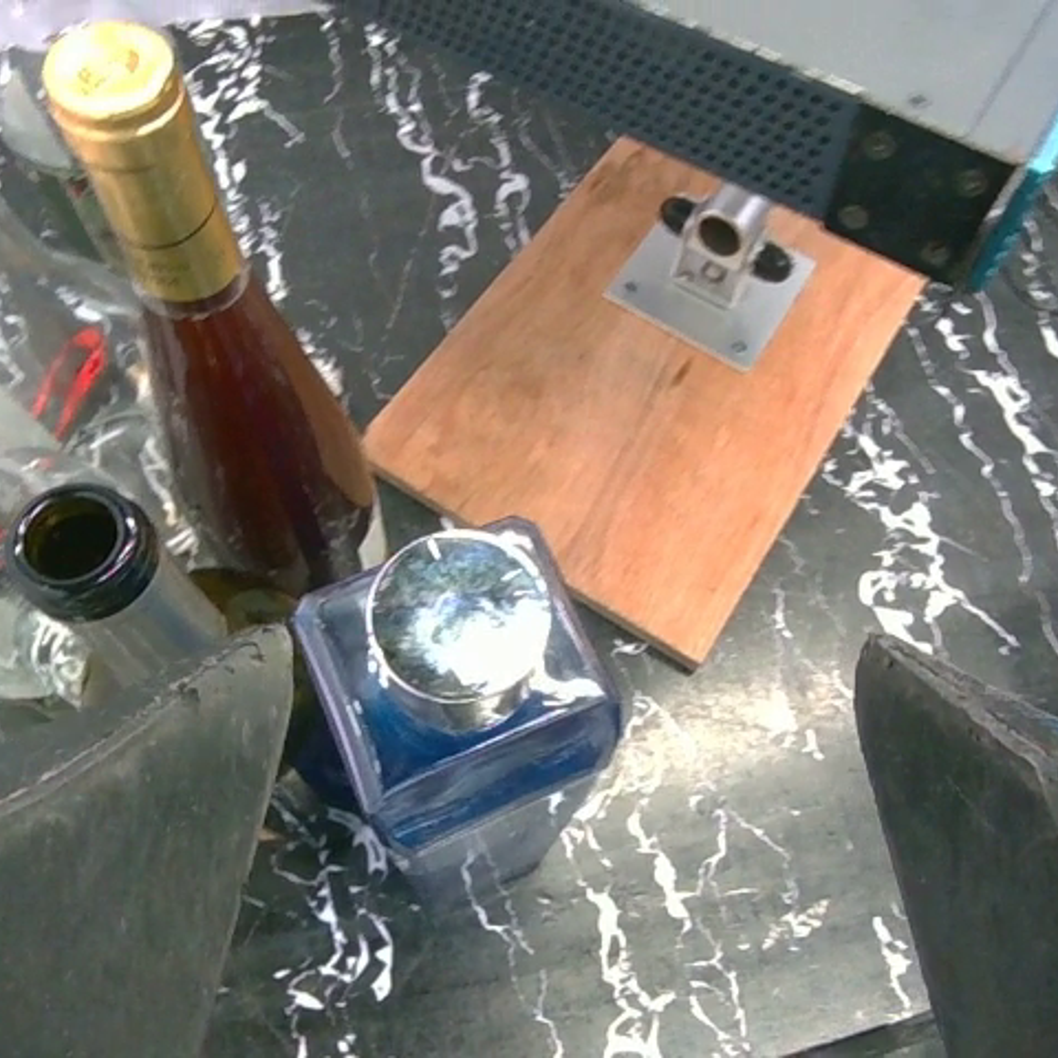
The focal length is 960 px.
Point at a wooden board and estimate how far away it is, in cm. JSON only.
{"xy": [565, 419], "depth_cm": 53.8}
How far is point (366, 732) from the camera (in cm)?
19.7
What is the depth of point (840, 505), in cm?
54.9
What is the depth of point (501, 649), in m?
0.179
